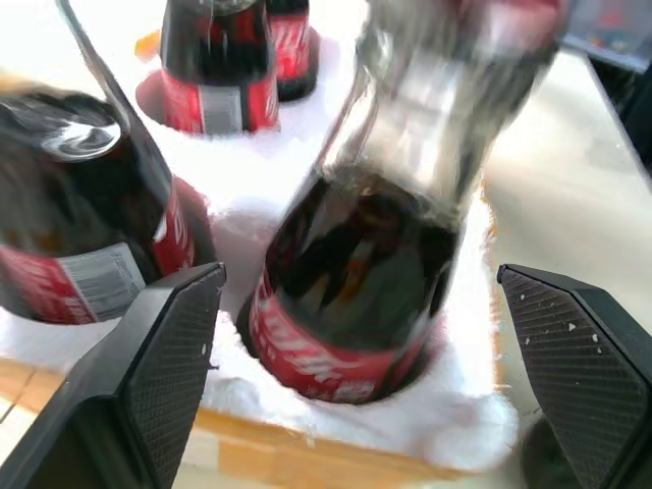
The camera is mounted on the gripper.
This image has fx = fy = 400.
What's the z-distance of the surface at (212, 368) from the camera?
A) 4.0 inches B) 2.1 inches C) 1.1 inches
A) 4.0 inches
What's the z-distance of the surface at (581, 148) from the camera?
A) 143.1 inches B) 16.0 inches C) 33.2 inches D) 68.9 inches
B) 16.0 inches
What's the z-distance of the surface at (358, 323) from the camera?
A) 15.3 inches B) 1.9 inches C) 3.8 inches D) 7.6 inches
C) 3.8 inches
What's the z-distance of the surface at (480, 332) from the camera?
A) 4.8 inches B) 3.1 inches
A) 4.8 inches
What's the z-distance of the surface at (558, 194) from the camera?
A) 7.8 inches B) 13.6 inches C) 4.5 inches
B) 13.6 inches
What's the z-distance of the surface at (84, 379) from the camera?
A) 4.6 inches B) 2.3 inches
B) 2.3 inches
